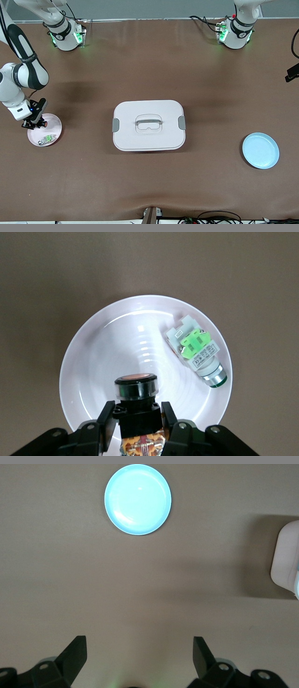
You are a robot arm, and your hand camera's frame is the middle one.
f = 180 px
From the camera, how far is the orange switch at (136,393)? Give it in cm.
13.6 centimeters
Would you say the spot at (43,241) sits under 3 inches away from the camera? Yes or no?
no
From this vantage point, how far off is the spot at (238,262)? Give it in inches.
8.4 inches
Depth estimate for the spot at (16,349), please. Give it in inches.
7.0 inches
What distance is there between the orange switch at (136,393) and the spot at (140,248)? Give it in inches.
5.9 inches
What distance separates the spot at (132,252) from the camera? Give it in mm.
191 millimeters
